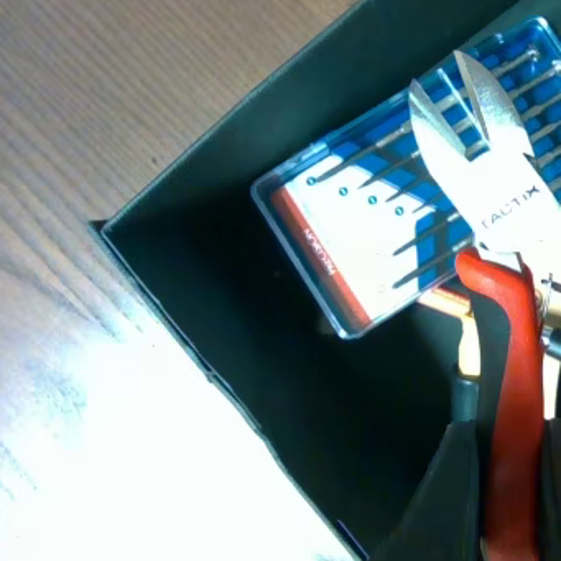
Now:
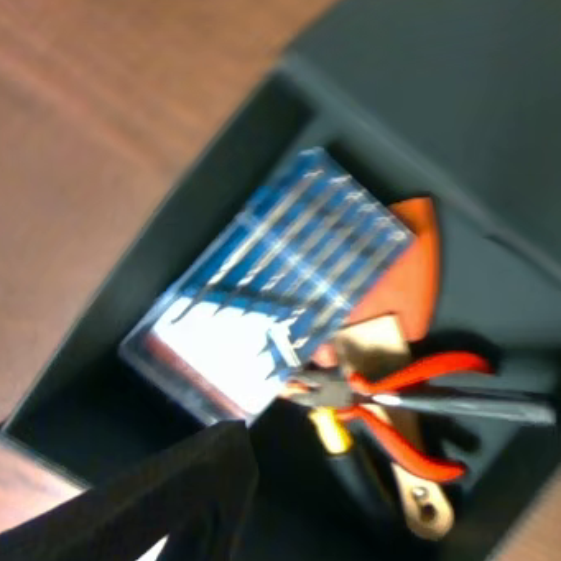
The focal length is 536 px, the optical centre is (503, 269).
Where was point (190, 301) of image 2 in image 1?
[339, 162]
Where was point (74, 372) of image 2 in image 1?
[196, 195]
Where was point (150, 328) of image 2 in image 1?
[287, 180]
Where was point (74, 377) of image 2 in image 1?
[193, 202]
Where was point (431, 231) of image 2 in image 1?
out of view
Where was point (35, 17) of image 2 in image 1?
out of view
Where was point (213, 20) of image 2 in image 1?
out of view
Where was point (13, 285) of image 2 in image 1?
[150, 96]
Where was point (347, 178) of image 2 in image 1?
out of view
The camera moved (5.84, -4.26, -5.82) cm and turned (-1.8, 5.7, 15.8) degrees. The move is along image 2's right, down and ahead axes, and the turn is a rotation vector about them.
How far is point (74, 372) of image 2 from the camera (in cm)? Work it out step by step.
Match in image 1: (196, 195)
Lens distortion: too large to triangulate
Estimated depth ~ 22.4 cm
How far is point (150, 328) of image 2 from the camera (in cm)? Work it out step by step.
Match in image 1: (287, 180)
Lens distortion: small
Without the rotation = (287, 180) rotated by (1.8, -5.7, -15.8) degrees = (202, 231)
Parallax in y = 231 - 328 = -97 px
Pixels from centre = 231 - 269 = -38 px
Depth = (focal length * move down - pixels from centre * move ahead) / parallax = (536 * (-4.26) - (-38) * (-5.82)) / (-97) = (-2283.36 - 221.16) / (-97) = -2504.52 / (-97) = 25.8 cm
